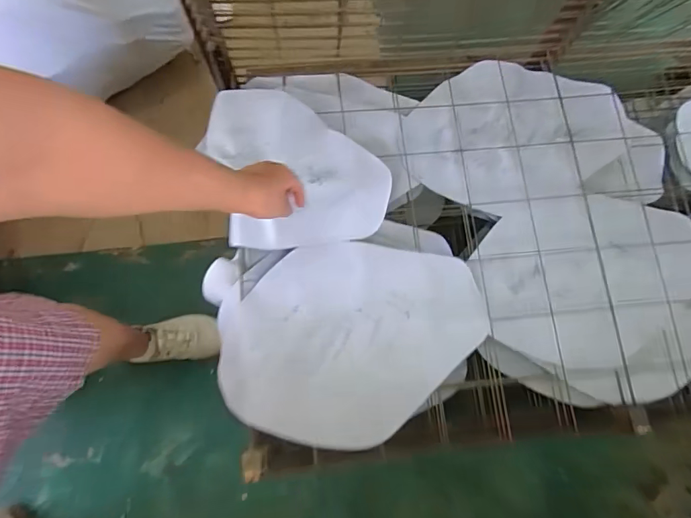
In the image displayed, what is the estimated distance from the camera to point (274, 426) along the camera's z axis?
64.2 centimetres

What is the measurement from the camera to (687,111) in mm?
842

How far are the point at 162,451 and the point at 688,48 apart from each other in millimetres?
1341

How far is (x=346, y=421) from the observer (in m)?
0.66

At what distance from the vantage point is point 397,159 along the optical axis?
0.78 metres

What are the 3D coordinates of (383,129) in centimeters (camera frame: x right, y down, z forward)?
(6.8, -23.5, 79.7)

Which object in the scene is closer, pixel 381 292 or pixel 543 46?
pixel 381 292

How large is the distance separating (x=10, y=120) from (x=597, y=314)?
76.7cm

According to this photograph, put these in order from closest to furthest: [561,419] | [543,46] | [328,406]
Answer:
[328,406]
[561,419]
[543,46]

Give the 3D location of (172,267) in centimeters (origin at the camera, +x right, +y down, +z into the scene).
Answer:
(-40.3, 1.9, 102.4)

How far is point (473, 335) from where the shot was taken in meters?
0.69

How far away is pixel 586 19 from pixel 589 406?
64.1 cm

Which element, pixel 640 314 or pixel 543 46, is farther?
pixel 543 46

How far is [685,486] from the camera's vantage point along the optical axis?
90.8 centimetres

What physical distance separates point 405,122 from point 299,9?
0.848 ft

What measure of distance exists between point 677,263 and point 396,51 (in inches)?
23.71

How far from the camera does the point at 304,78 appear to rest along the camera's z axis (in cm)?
83.0

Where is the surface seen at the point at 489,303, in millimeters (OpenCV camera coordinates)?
(236, 73, 718)

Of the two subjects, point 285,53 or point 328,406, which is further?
point 285,53

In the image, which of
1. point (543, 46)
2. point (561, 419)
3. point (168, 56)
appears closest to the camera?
point (561, 419)

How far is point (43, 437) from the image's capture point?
926mm

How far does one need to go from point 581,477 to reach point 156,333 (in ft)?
3.00

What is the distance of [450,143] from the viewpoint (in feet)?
2.58
